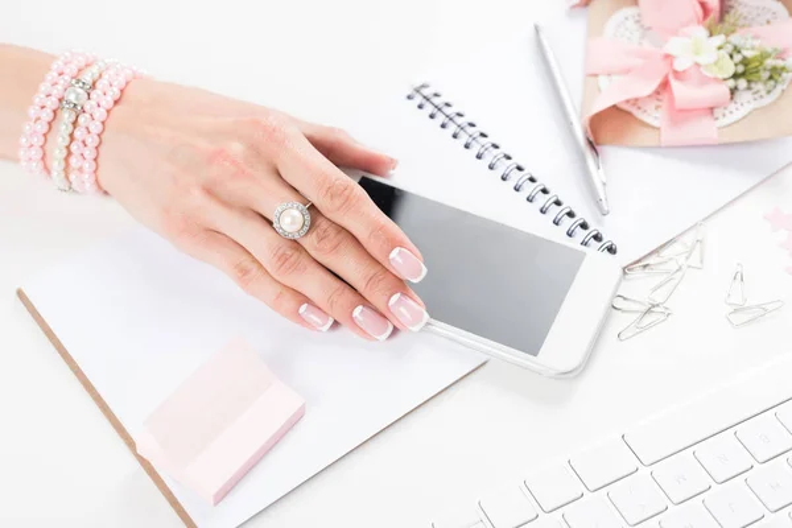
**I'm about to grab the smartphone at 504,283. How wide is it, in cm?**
About 5.7 centimeters across.

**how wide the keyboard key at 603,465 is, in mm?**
Around 15 millimeters, I'd say.

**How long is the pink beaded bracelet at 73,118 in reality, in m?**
About 0.064 meters, I think.

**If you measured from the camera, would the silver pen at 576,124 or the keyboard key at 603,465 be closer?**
the keyboard key

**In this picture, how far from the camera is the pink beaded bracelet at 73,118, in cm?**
Approximately 59.3 centimeters.

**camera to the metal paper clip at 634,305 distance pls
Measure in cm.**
Somewhere near 52.3 centimeters.

